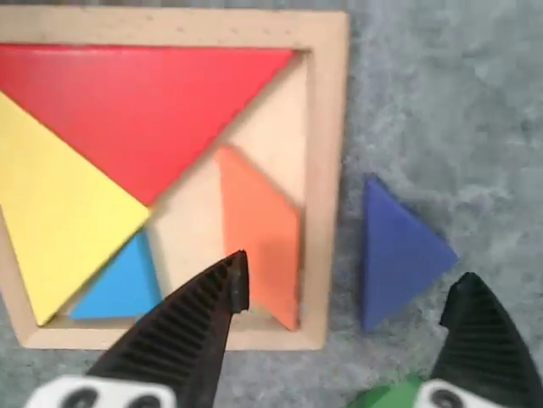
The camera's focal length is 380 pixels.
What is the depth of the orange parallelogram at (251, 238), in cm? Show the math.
Physical size: about 2.9 cm
Edge pixels: (224, 241), (299, 234)
Size in the image = sqrt((299 - 224)^2 + (241 - 234)^2) = 75 px
Distance from the camera = focal length * physical size / size in the image = 380 * 2.9 / 75 = 14.7 cm
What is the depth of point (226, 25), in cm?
11.4
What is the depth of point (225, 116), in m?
0.125
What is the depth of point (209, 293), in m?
0.107
